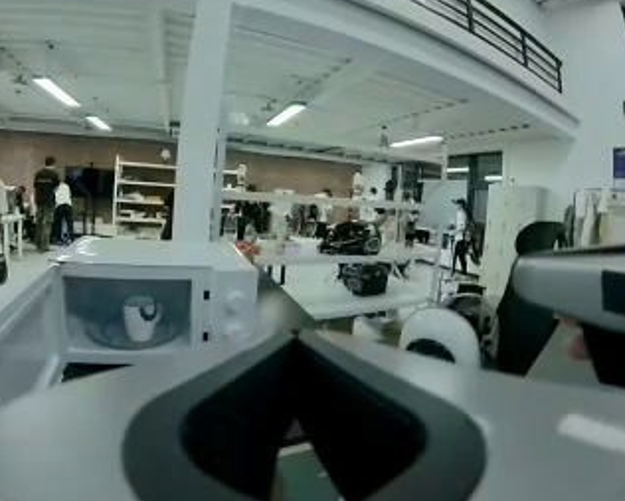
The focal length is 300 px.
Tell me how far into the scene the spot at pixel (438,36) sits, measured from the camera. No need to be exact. 1.9 m
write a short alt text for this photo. a gripper's-eye view of a white microwave in a busy workshop, with shelves and people in the background.
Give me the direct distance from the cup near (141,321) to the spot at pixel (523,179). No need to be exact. 5.6 m
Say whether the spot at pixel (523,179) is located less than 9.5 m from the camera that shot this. yes
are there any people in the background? yes, several people are standing around the room in the background.
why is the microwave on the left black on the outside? it isn't black, the microwave's outside is white.
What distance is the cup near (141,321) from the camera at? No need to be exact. 0.6 m
